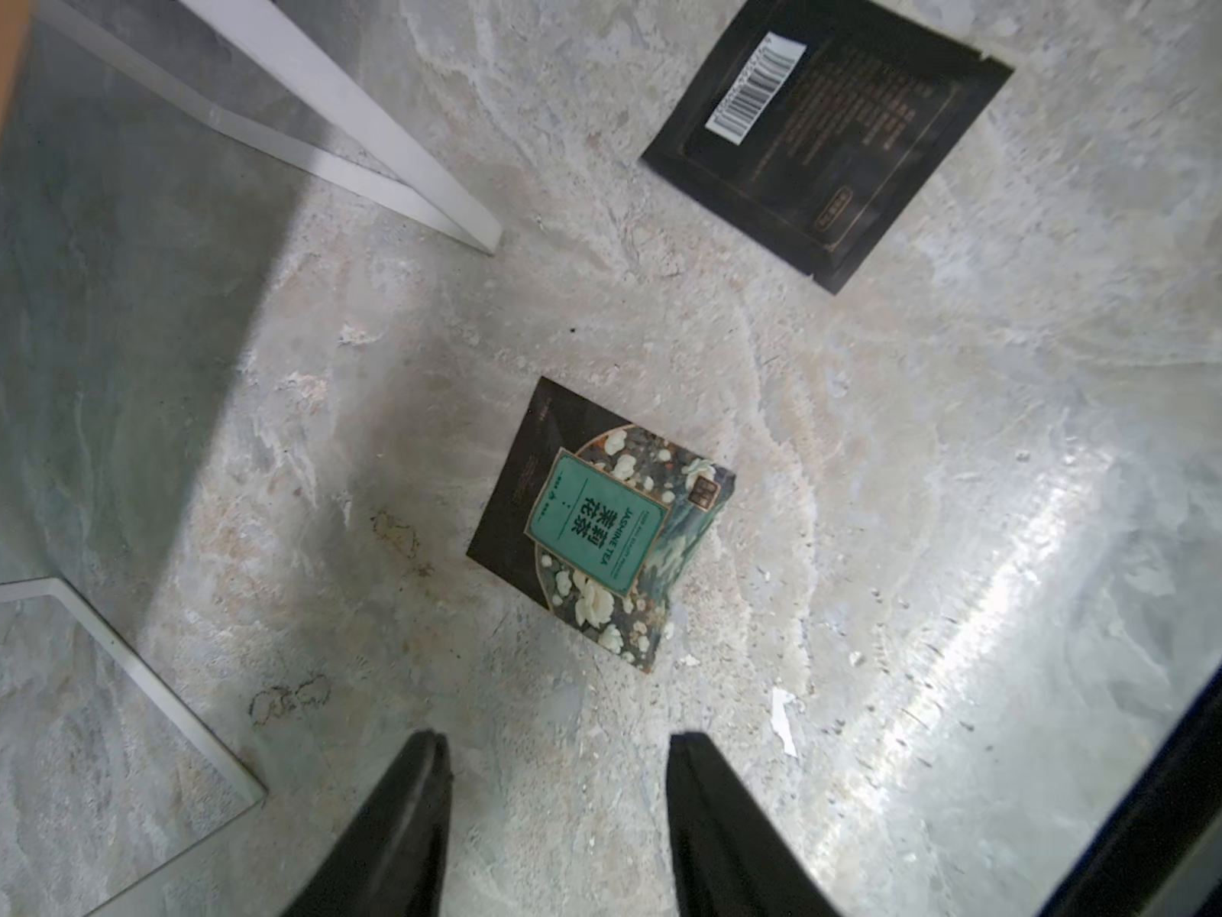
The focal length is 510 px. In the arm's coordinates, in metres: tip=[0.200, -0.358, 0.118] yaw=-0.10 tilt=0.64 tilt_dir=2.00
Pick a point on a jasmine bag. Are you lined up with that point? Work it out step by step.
Jasmine bag: pixel (599, 523)
Going straight down, the gripper lands at: (656, 628)
Error right in the image ~ -0.022 m
Error up in the image ~ 0.037 m
Image right, in the arm's axes = (cos(yaw), sin(yaw)) = (cos(-0.10), sin(-0.10)) = (0.995, -0.100)
Image up, in the arm's axes = (-sin(yaw), cos(yaw)) = (0.100, 0.995)
Move = error right * image right + error up * image up = -0.022 * (0.995, -0.100) + 0.037 * (0.100, 0.995) = (-0.018, 0.039) m
Goal = tip + move = (0.200, -0.358) + (-0.018, 0.039) = (0.182, -0.319) m
Length of the move = sqrt((-0.018)**2 + 0.039**2) = 0.043 m
Lined up (within 0.02 m)? 0.043 >= 0.02, so no
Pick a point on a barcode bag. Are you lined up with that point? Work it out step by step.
Barcode bag: pixel (824, 133)
Going straight down, the gripper lands at: (656, 628)
Error right in the image ~ 0.063 m
Error up in the image ~ 0.165 m
Image right, in the arm's axes = (cos(yaw), sin(yaw)) = (cos(-0.10), sin(-0.10)) = (0.995, -0.100)
Image up, in the arm's axes = (-sin(yaw), cos(yaw)) = (0.100, 0.995)
Move = error right * image right + error up * image up = 0.063 * (0.995, -0.100) + 0.165 * (0.100, 0.995) = (0.079, 0.158) m
Goal = tip + move = (0.200, -0.358) + (0.079, 0.158) = (0.279, -0.200) m
Length of the move = sqrt(0.079**2 + 0.158**2) = 0.177 m
Lined up (within 0.02 m)? 0.177 >= 0.02, so no
